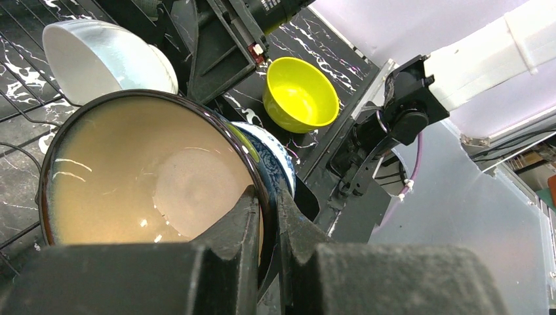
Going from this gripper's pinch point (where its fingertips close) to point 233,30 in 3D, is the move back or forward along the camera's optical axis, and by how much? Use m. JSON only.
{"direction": "forward", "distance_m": 0.108}

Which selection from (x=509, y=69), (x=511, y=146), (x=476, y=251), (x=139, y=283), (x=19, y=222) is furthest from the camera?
(x=511, y=146)

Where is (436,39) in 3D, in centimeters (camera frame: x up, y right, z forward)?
(24.5, 33.3, 56.9)

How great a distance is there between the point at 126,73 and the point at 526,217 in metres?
0.815

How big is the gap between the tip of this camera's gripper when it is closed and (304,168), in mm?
245

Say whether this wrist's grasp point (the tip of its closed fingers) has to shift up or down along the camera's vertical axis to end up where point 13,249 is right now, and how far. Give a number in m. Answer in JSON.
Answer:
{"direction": "down", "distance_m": 0.052}

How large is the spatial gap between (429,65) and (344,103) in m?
0.168

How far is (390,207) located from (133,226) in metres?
0.376

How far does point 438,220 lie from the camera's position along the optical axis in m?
0.474

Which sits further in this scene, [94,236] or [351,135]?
[351,135]

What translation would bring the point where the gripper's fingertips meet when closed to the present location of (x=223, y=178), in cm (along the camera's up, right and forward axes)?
(0.8, -2.5, 0.5)

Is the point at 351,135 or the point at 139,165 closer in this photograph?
the point at 139,165

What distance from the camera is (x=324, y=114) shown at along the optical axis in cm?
40.7

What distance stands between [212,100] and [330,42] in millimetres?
376

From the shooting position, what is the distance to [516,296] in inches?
18.86

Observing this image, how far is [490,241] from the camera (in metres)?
0.517

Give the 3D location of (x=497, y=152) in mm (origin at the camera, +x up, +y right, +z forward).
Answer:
(17, 488, 606)

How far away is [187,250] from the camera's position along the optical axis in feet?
0.108

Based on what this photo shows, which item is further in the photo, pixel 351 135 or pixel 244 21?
pixel 351 135

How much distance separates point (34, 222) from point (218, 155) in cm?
19.3

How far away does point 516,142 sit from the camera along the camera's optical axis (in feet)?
1.896

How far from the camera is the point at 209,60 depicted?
0.273 m

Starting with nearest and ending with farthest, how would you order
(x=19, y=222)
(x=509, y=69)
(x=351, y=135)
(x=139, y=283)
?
(x=139, y=283) → (x=19, y=222) → (x=509, y=69) → (x=351, y=135)

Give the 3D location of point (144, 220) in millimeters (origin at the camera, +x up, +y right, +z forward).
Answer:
(-37, -78, 171)

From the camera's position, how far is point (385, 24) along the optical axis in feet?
1.955

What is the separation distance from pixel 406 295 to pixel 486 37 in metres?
0.374

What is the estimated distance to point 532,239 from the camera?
59.2 centimetres
